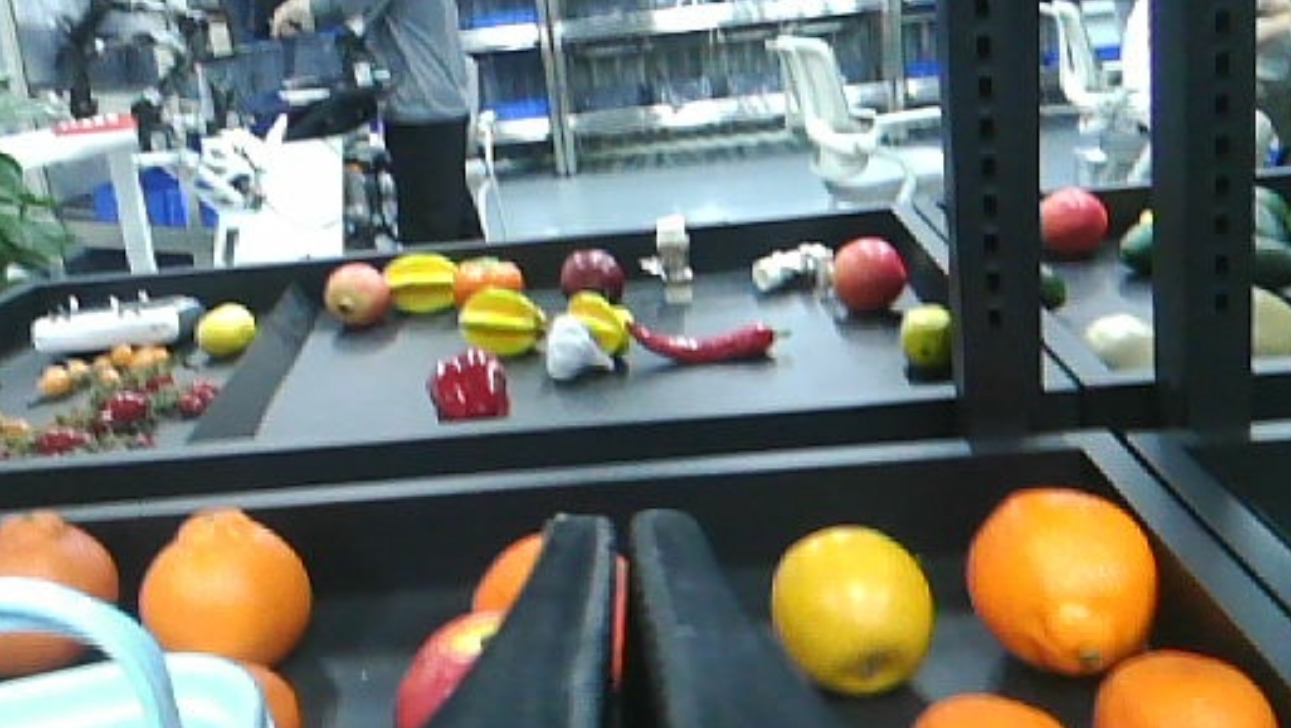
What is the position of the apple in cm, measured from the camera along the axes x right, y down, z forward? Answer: (26.9, -3.1, 128.8)
